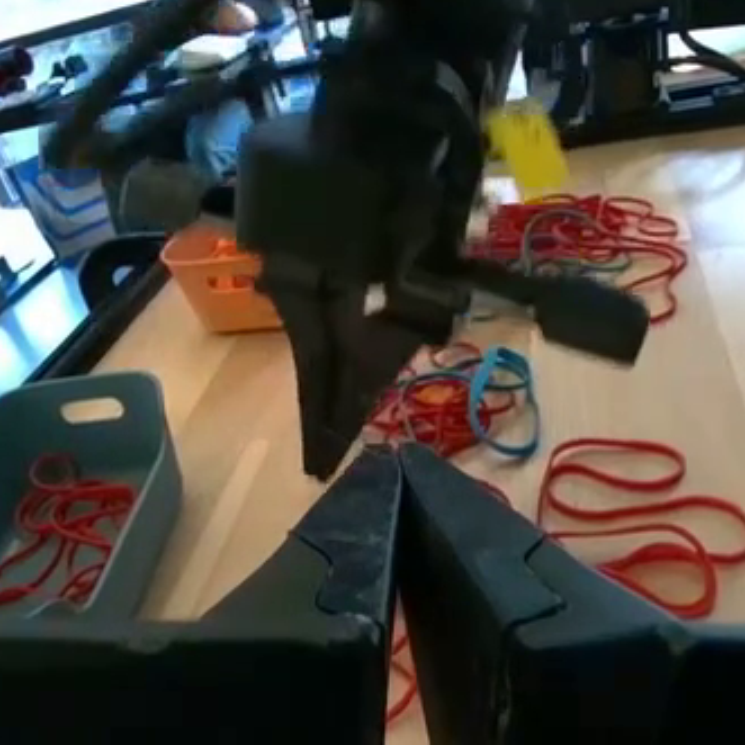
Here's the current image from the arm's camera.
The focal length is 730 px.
To reach the orange basket at (214, 271), which way would the slate blue basket at (88, 417) need to slide across the image, right or left? right
In this photo, which way must the orange basket at (214, 271) travel vertically to reach the slate blue basket at (88, 417): up or down? down
Would moving the gripper ahead by 30 inches carry its fingertips past the orange basket at (214, 271)? yep
